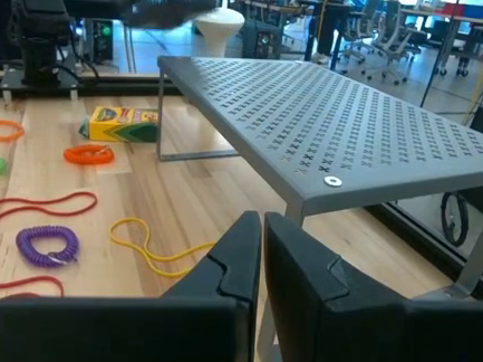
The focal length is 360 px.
gripper advance to level with the yellow Crayola box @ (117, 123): 407 millimeters.
the yellow Crayola box lateral offset from jaws: 176 millimeters left.
